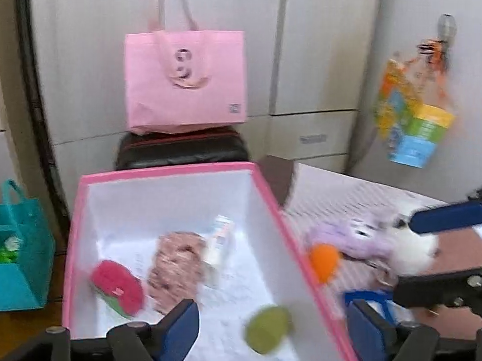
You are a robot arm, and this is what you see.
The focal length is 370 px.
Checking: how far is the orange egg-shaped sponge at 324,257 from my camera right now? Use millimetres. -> 438
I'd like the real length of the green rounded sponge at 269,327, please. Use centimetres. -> 5
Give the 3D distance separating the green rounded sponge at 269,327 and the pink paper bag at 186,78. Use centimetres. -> 73
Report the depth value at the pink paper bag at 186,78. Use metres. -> 0.88
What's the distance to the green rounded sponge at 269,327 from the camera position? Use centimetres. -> 35
